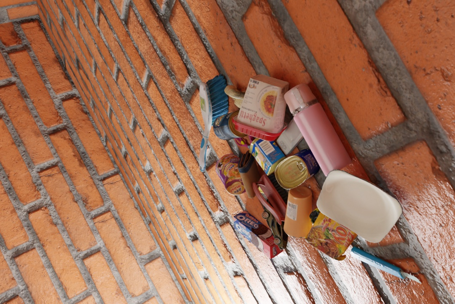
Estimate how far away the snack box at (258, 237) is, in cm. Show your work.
Edges: (234, 214), (279, 253)
True size parallel to the image plane ~ 20.0 cm
Size in the image = sqrt((279 - 234)**2 + (253 - 214)**2) = 60 px
Focal length ~ 390 px
Distance = focal length * true size / size in the image = 390 * 20.0 / 60 = 130.0 cm
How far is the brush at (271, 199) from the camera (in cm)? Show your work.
Edges: (257, 181), (284, 220)
True size parallel to the image plane ~ 13.3 cm
Size in the image = sqrt((284 - 257)**2 + (220 - 181)**2) = 47 px
Distance = focal length * true size / size in the image = 390 * 13.3 / 47 = 110.4 cm
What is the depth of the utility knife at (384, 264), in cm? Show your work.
Edges: (351, 250), (421, 283)
True size parallel to the image plane ~ 17.4 cm
Size in the image = sqrt((421 - 351)**2 + (283 - 250)**2) = 77 px
Distance = focal length * true size / size in the image = 390 * 17.4 / 77 = 88.1 cm
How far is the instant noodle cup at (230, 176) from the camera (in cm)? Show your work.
Edges: (227, 153), (234, 195)
True size parallel to the image plane ~ 12.9 cm
Size in the image = sqrt((234 - 227)**2 + (195 - 153)**2) = 43 px
Distance = focal length * true size / size in the image = 390 * 12.9 / 43 = 117.0 cm
